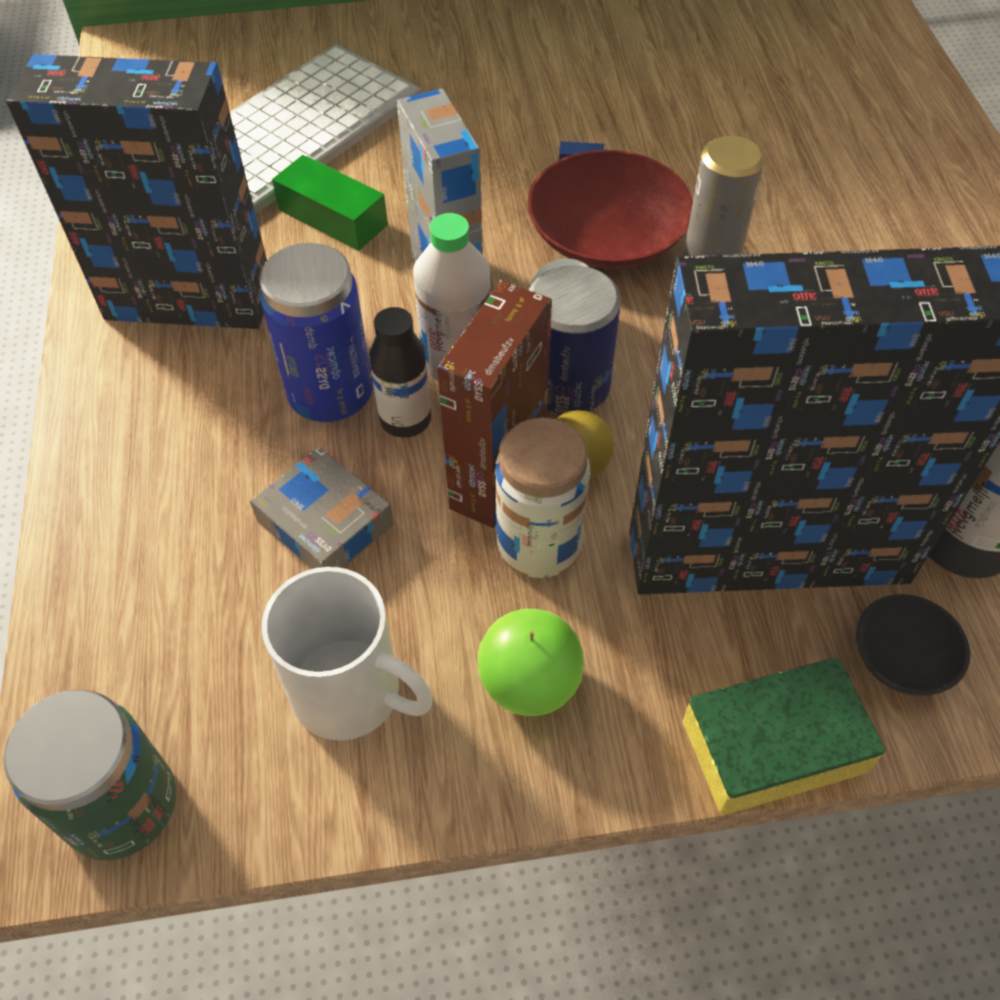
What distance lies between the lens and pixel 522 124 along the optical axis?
1137mm

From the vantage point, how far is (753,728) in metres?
0.711

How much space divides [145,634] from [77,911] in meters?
0.199

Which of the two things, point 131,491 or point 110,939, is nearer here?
point 131,491

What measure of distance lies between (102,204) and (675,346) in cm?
51.2

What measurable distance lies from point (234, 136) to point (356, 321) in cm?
18.8

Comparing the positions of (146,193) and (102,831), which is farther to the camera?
(146,193)

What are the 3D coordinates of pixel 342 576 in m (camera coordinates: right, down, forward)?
(-0.105, 0.051, 0.709)

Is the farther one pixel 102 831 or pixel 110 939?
pixel 110 939

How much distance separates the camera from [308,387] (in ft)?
2.846

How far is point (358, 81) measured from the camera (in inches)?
45.43

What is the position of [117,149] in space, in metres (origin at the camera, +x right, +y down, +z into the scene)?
(-0.293, -0.269, 0.816)

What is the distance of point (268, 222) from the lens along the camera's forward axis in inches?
41.47

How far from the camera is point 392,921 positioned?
1.335 m

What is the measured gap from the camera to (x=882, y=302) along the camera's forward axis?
23.01 inches

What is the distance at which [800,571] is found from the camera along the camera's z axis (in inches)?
31.26

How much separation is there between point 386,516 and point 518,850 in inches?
10.73

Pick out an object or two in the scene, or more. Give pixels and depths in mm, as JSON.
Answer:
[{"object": "bottle", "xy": [448, 287], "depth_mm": 843}, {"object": "box", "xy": [492, 392], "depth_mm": 713}]
